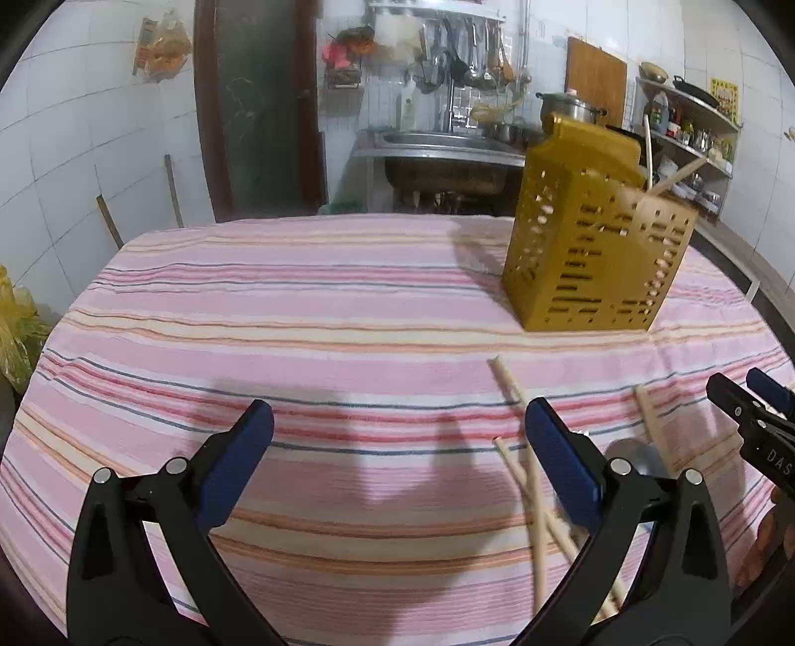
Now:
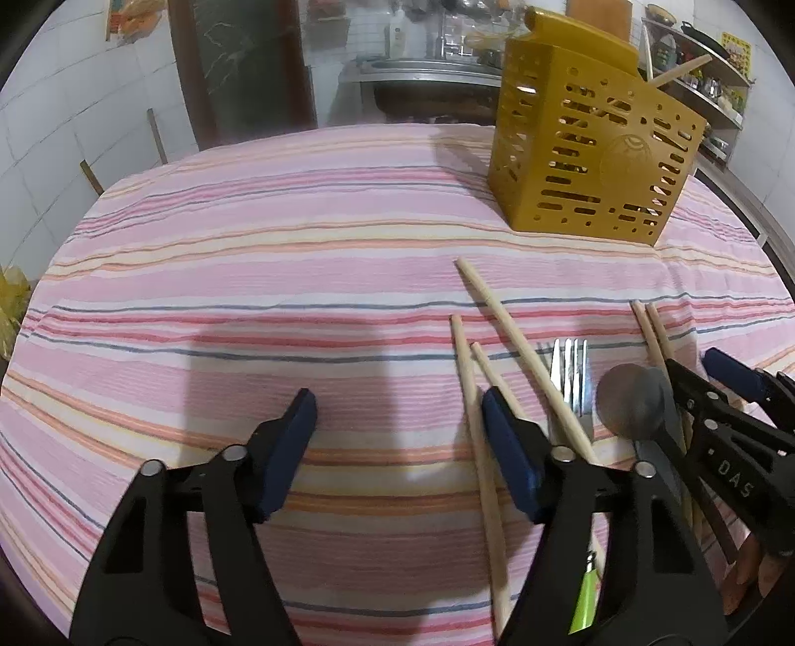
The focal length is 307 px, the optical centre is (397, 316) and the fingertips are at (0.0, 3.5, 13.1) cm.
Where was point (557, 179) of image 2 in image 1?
[566, 287]
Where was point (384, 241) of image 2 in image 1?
[417, 346]
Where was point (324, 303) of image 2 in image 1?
[370, 403]
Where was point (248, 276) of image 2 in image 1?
[295, 370]
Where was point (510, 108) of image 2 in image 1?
[527, 219]
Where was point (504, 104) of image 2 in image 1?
[522, 214]
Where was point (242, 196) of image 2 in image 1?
[278, 284]
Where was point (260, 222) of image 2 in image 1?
[299, 316]
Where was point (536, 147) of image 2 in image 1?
[550, 261]
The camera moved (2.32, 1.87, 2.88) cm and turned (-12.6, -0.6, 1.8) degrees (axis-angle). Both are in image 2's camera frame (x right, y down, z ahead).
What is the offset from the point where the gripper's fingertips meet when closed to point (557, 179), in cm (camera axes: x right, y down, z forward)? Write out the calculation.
Same point in image 1: (566, 287)
Lens distortion: too large to triangulate
Depth by eye ≈ 16.1 cm
Right of the camera ≈ 10.1 cm
Down from the camera ≈ -8.7 cm
Offset = (right, down, depth) - fingertips = (10.1, -8.7, 16.1) - (0.0, 3.5, 13.1) = (10.1, -12.2, 3.0) cm
Between the fingers? no
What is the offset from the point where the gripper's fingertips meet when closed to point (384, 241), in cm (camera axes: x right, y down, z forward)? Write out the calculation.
Same point in image 1: (417, 346)
Lens distortion: small
With the camera's turn undone = (417, 346) rotated by (12.6, 0.6, -1.8) degrees = (420, 278)
Shift in y = 278 - 241 = 37 px
Pixels from centre = 278 - 316 = -38 px
Depth = (focal length * move down - pixels from centre * move ahead) / shift = (307 * 1.87 - (-38) * 2.88) / 37 = (574.09 - (-109.44)) / 37 = 683.53 / 37 = 18.5 cm
Right of the camera = (x - centre x) * depth / focal length = (384 - 397) * 18.5 / 307 = -0.8 cm
Down from the camera = (y - centre y) * depth / focal length = (241 - 316) * 18.5 / 307 = -4.5 cm
Offset = (right, down, depth) - fingertips = (-0.8, -4.5, 18.5) - (0.0, 3.5, 13.1) = (-0.8, -8.0, 5.4) cm
Between the fingers? no
